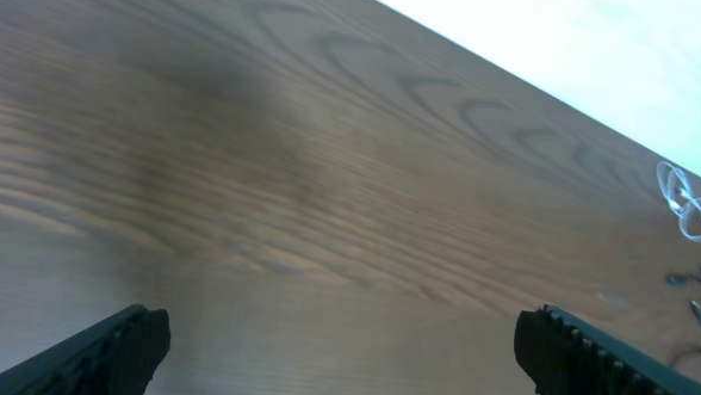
Operator: Tell me which of the spot at (24, 246) and the spot at (283, 230) is more distant from the lens. Reply in plain English.
Robot: The spot at (283, 230) is more distant.
Operator: Which is nearest the camera out of the spot at (246, 252) and the spot at (2, 316)? Reply in plain English.
Robot: The spot at (2, 316) is closer to the camera.
Operator: What's the camera depth reading for the spot at (157, 296)? (in centimeters) Reply in plain English.
Robot: 28.5 centimeters or so.
Operator: What depth would a depth sensor at the camera report for the spot at (366, 304)? (in centimeters) Reply in plain English.
Robot: I'd estimate 36.7 centimeters.
Operator: I need to know if the spot at (99, 301) is closer than 60 centimeters to the camera.
Robot: Yes.
Operator: Between the spot at (246, 252) and the spot at (366, 304), what's the distance? (in centimeters) Reply in plain English.
Robot: roughly 12.4 centimeters
